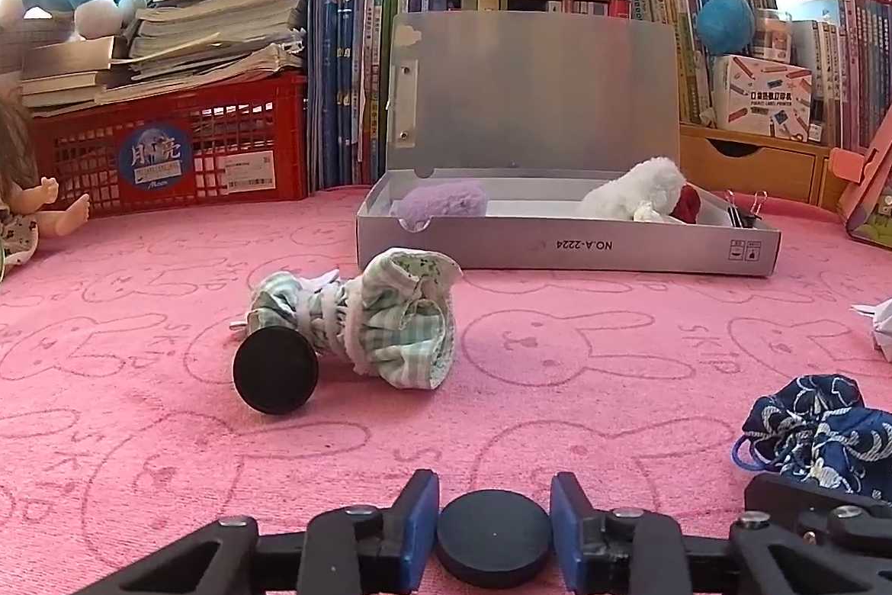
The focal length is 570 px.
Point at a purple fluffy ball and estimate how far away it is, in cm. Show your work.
Position in the image: (461, 198)
Endpoints: (392, 205), (488, 196)
Size in the image = sqrt((488 - 392)^2 + (205 - 196)^2) = 96 px
True size: about 7.3 cm
Distance from the camera = focal length * true size / size in the image = 570 * 7.3 / 96 = 43.3 cm
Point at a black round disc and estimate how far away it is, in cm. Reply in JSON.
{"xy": [495, 535], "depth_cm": 14.3}
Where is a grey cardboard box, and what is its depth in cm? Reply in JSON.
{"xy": [537, 105], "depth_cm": 57.5}
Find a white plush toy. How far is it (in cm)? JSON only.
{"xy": [648, 191], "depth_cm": 41.2}
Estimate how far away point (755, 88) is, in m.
0.586
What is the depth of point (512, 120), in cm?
57.7
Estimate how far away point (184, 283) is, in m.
0.342
